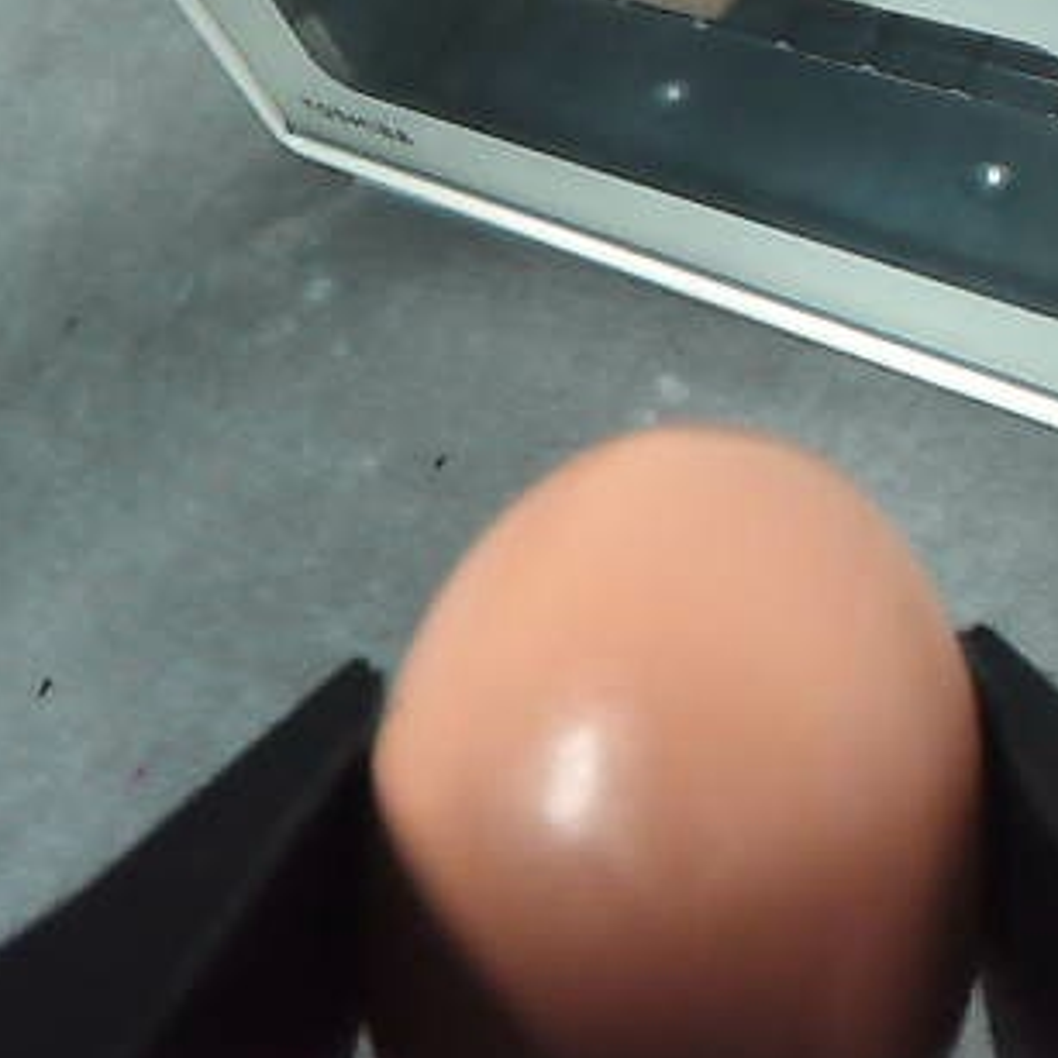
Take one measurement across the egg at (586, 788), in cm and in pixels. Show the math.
Actual size ≈ 3.9 cm
Edges: (373, 785), (976, 795)
Apparent size = sqrt((976 - 373)^2 + (795 - 785)^2) = 603 px
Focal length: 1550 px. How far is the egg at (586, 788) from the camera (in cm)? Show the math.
Depth = focal length * actual size / apparent size = 1550 * 3.9 / 603 = 10.0 cm
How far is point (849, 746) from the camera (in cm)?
9.6
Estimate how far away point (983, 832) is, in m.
0.100
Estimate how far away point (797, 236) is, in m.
0.366
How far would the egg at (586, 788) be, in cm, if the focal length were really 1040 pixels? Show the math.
Depth = focal length * actual size / apparent size = 1040 * 3.9 / 603 = 6.7 cm
